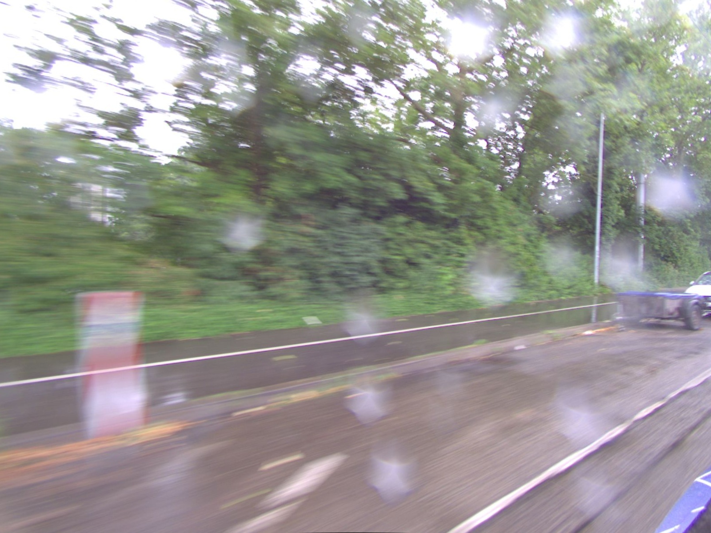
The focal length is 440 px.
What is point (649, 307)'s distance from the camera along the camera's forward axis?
10460 mm

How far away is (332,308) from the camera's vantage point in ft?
31.1

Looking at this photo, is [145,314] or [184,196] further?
[184,196]

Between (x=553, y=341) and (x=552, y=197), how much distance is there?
74.0 feet

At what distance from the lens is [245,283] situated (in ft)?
34.5

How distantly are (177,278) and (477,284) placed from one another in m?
8.94

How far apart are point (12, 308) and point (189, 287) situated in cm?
259

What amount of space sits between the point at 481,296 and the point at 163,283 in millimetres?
8770

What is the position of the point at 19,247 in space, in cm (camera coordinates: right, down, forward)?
(-479, -26, 628)

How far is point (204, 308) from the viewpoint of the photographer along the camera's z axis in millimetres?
8103

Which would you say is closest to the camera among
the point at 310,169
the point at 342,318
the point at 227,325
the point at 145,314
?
the point at 145,314

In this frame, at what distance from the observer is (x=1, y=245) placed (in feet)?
20.3

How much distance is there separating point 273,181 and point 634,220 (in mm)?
24202

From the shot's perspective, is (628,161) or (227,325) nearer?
(227,325)

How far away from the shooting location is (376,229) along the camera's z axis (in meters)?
10.8

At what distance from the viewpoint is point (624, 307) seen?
10.3m

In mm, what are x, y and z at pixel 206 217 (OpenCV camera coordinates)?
(-2950, -934, 8723)

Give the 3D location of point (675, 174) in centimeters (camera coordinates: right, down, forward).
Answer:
(1963, -542, 2700)

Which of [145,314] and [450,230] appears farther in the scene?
[450,230]

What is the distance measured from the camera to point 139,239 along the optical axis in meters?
8.93

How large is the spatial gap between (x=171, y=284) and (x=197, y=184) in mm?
2293

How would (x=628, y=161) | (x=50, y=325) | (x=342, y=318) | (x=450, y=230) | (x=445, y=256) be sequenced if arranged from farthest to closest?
1. (x=628, y=161)
2. (x=450, y=230)
3. (x=445, y=256)
4. (x=342, y=318)
5. (x=50, y=325)

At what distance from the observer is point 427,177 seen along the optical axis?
42.4 ft
